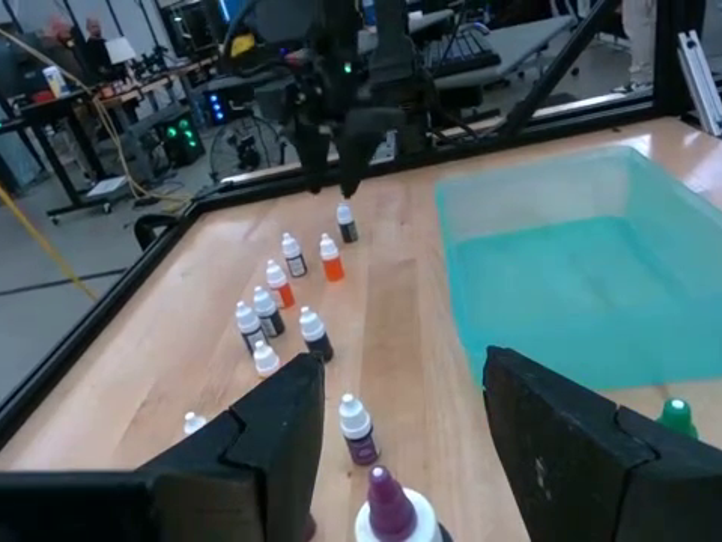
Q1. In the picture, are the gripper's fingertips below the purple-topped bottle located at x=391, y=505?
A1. No.

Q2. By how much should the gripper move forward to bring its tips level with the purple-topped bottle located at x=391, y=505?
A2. About 1.7 centimetres.

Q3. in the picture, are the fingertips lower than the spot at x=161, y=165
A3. Yes.

